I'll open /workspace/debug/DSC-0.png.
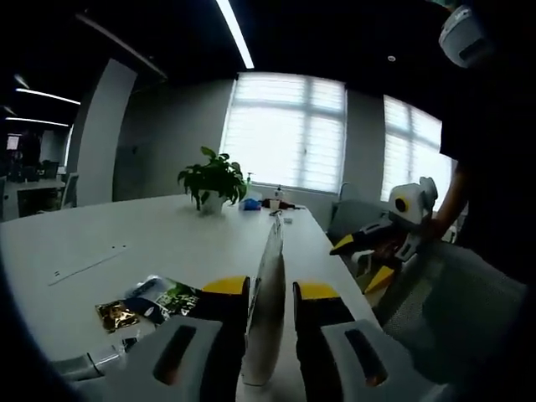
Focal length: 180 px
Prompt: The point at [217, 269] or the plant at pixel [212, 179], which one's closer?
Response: The point at [217, 269].

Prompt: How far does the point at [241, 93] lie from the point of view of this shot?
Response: 241 cm.

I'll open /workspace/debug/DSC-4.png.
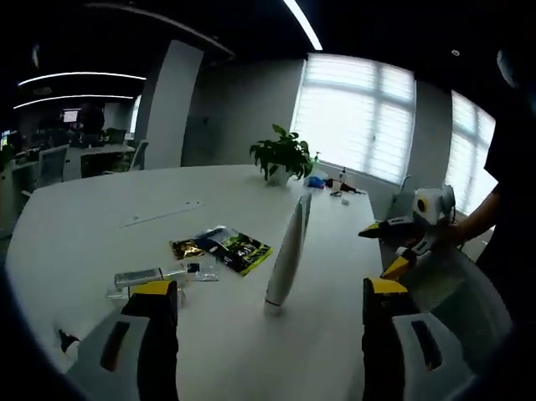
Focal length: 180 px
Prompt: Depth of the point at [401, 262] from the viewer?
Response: 21 cm.

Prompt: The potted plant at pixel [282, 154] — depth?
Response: 97 cm.

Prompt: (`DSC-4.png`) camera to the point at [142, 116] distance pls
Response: 215 cm.

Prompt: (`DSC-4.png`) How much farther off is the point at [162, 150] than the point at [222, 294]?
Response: 223 cm.

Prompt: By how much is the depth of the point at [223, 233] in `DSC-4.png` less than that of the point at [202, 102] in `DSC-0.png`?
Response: 203 cm.

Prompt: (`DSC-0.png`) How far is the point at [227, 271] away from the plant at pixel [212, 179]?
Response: 59 cm.

